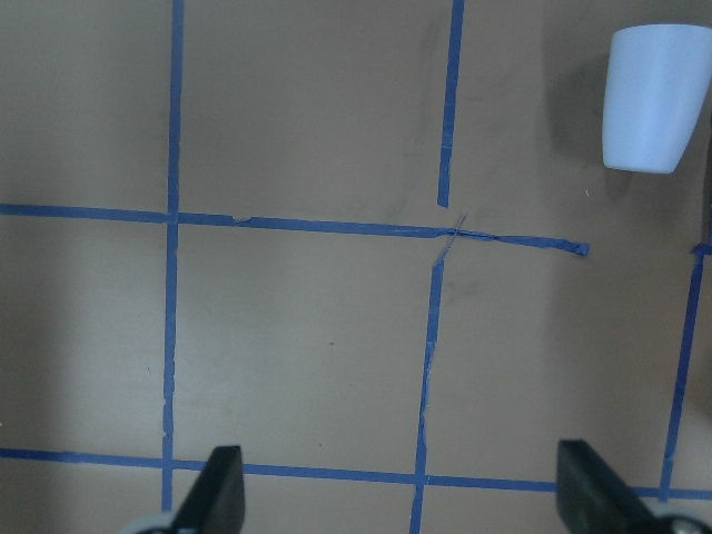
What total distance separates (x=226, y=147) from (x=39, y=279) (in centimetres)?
21.6

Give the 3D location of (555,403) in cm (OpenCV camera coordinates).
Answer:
(18.8, 12.7, 48.9)

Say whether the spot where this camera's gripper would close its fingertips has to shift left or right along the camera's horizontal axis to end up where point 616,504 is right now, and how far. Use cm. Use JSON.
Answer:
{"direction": "right", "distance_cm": 4.4}

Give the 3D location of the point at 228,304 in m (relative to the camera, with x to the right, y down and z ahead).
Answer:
(-0.120, 0.033, 0.480)

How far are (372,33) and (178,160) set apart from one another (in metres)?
0.204

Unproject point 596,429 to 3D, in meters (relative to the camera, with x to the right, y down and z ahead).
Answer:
(0.229, 0.154, 0.492)

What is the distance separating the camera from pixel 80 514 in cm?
51.1

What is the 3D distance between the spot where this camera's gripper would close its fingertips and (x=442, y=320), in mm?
327

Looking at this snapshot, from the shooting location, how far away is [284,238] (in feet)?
1.548

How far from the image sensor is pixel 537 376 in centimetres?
48.6

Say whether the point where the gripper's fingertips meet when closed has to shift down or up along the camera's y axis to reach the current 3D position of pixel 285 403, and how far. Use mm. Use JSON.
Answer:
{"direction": "down", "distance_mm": 70}

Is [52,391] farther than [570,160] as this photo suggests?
Yes

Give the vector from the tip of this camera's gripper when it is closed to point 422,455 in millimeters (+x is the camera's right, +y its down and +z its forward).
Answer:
(50, 122, 337)

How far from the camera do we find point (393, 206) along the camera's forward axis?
46.7cm

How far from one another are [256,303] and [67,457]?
0.245 m

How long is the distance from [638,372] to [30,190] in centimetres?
58.7

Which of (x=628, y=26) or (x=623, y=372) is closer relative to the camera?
(x=628, y=26)

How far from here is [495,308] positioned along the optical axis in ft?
1.569

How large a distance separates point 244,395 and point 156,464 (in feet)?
0.370

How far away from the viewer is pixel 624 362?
0.483 meters

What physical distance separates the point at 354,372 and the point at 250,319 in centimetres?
10.9

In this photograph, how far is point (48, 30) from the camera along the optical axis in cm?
45.1

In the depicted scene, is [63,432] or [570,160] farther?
[63,432]

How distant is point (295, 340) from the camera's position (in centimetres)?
48.4

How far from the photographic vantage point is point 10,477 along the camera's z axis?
1.661ft
